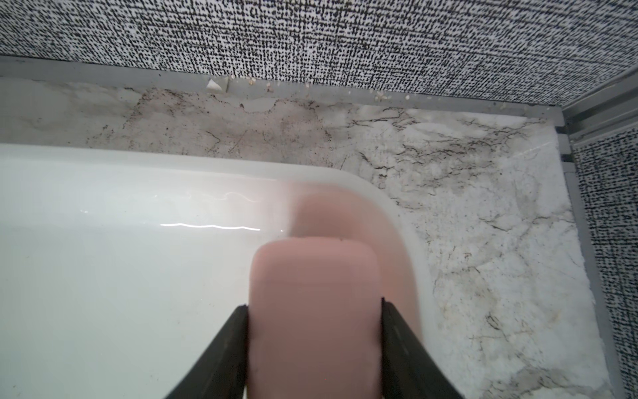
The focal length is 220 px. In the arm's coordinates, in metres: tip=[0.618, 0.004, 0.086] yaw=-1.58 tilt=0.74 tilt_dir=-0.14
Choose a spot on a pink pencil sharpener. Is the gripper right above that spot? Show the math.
Pink pencil sharpener: pixel (314, 269)
Where the gripper would land: (312, 321)
Offset right in the image ~ -0.002 m
Offset up in the image ~ 0.020 m
Image right, in the arm's axes = (cos(yaw), sin(yaw)) = (cos(-1.58), sin(-1.58)) = (-0.009, -1.000)
Image up, in the arm's axes = (-sin(yaw), cos(yaw)) = (1.000, -0.009)
Move = offset right * image right + offset up * image up = -0.002 * (-0.009, -1.000) + 0.020 * (1.000, -0.009) = (0.020, 0.002) m
Target = tip + move = (0.618, 0.004) + (0.020, 0.002) = (0.638, 0.006) m
Length of the move = sqrt(0.020**2 + 0.002**2) = 0.02010 m
Lined up (within 0.02 m)? 0.02010 >= 0.02, so no
